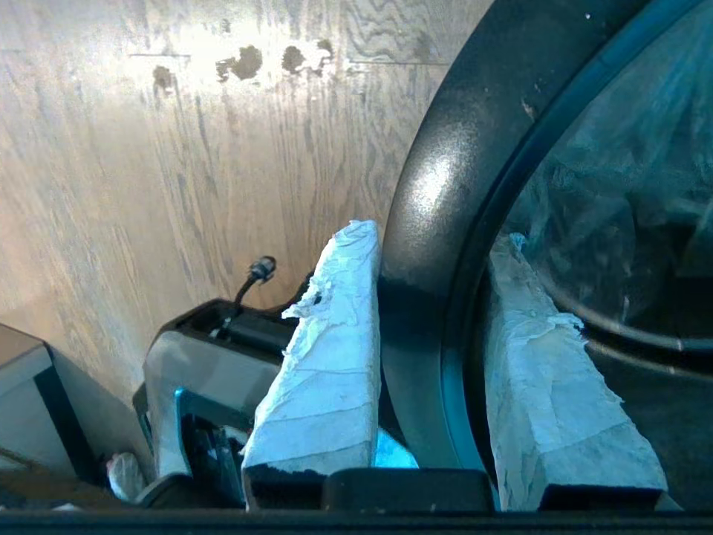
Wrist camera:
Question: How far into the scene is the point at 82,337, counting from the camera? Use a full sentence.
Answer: The point at 82,337 is at a depth of 1279 millimetres.

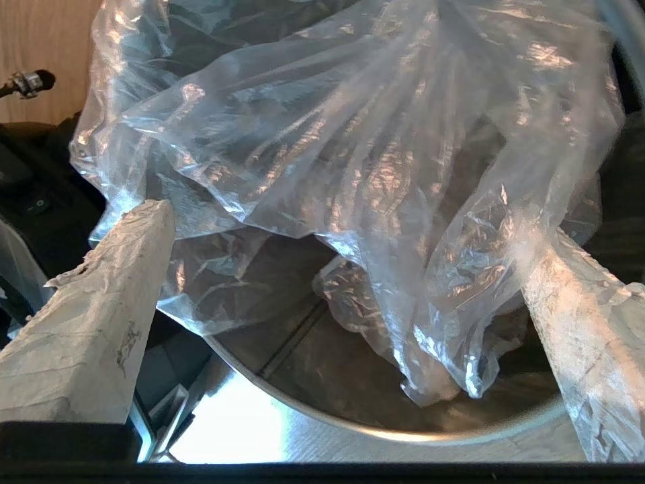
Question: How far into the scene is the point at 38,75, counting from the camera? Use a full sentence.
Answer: The point at 38,75 is at a depth of 530 millimetres.

